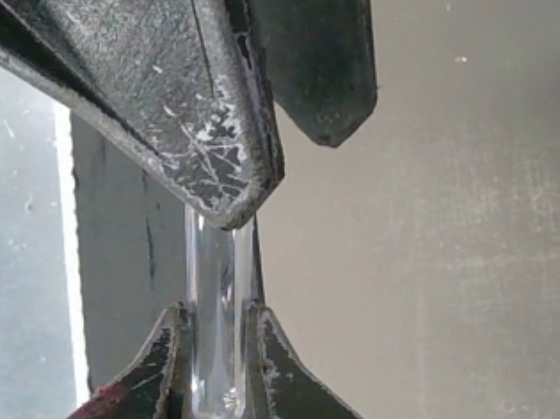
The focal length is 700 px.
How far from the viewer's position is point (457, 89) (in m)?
0.27

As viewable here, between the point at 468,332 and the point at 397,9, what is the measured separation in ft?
0.42

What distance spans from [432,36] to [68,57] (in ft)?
0.65

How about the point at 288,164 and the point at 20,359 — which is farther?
the point at 20,359

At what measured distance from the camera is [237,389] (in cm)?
13.6

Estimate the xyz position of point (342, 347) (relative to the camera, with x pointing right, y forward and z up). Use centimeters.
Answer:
(2.6, 28.9, -5.7)

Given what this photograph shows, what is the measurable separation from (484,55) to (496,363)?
0.11 meters

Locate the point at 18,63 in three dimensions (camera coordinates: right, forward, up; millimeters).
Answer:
(-38, 100, 21)

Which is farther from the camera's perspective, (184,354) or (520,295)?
(520,295)

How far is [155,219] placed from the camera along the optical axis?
34.4 centimetres

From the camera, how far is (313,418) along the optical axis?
0.09 m

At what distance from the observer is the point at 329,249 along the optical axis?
29.4cm

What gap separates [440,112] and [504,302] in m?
0.07

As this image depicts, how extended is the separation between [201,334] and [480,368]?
153 mm

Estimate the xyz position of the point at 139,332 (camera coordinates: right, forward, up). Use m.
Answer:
(-0.071, 0.348, -0.063)

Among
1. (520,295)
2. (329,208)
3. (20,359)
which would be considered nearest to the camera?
(520,295)

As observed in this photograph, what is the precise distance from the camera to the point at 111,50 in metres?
0.10

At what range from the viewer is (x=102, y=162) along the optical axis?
0.37 meters

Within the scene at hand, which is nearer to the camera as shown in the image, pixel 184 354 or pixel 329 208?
pixel 184 354

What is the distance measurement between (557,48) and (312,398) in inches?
7.70

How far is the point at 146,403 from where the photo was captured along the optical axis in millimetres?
91

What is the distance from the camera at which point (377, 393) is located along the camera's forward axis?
0.916ft

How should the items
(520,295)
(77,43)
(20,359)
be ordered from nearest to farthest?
(77,43), (520,295), (20,359)
